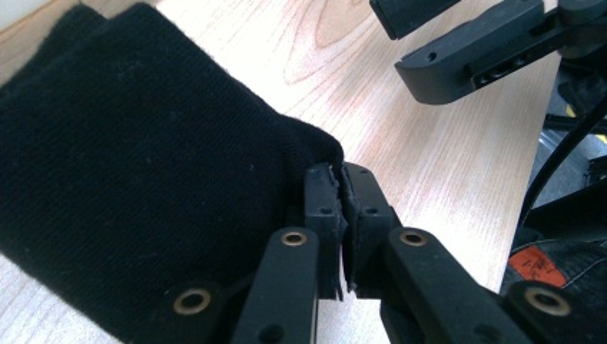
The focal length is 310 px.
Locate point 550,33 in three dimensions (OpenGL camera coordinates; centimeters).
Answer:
(6.9, 3.9, -8.6)

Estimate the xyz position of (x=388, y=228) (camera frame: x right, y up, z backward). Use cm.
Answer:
(2.0, -1.4, -7.5)

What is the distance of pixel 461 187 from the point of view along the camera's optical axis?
15.2cm

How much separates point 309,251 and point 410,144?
4.10 inches

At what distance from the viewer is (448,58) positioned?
0.091 metres

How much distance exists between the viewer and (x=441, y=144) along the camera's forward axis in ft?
0.514

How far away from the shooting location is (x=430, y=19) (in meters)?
0.128

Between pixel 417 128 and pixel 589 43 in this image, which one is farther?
pixel 417 128

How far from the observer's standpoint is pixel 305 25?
155mm

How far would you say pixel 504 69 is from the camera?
9.5cm

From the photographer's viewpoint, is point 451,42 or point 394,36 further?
point 394,36

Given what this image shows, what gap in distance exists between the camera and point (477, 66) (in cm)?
9.4

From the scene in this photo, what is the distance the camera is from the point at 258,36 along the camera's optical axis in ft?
0.473

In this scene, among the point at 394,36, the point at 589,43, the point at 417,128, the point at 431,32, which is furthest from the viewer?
the point at 431,32

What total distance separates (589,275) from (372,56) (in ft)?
0.846
